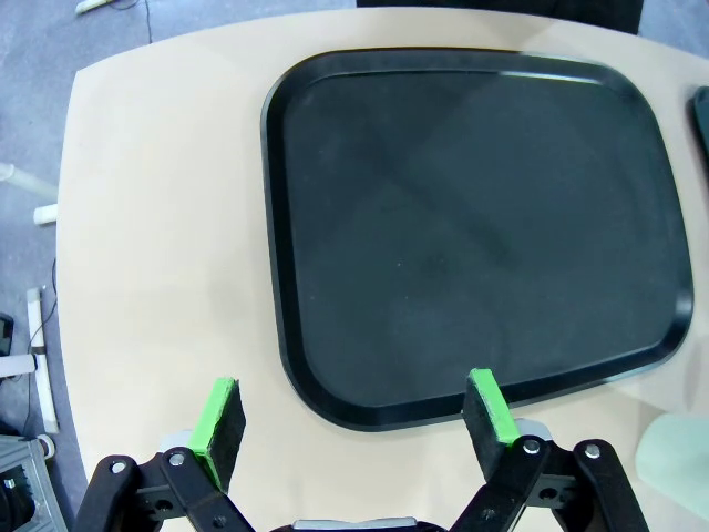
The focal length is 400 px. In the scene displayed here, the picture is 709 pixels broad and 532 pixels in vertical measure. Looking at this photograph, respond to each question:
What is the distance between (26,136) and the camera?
115.1 centimetres

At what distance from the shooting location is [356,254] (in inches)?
10.38

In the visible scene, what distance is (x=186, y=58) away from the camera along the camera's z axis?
277mm

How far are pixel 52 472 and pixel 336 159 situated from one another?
1519mm

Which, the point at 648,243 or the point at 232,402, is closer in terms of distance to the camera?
the point at 232,402

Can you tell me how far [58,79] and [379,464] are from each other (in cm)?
179.7

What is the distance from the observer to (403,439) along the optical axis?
256mm

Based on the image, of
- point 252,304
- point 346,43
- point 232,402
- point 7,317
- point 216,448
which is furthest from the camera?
point 7,317

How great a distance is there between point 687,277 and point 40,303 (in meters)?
1.58

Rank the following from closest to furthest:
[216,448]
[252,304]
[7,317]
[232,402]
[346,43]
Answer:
[216,448]
[232,402]
[252,304]
[346,43]
[7,317]

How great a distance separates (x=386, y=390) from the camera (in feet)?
0.84

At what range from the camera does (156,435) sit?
0.25m

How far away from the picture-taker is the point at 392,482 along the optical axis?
253 mm

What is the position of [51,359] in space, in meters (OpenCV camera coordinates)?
(-1.011, 0.290, 1.056)

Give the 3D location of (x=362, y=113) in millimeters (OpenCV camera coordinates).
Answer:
(7, -115, 274)

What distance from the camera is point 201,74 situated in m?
0.28

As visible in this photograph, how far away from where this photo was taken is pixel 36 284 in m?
1.08

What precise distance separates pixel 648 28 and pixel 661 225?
0.26 metres

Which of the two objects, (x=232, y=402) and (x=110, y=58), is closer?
(x=232, y=402)

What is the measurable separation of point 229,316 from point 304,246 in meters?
0.07

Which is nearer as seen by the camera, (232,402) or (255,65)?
(232,402)

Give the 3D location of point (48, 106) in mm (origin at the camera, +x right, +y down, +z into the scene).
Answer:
(-1218, -663, 1171)

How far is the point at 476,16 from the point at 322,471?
0.39 meters
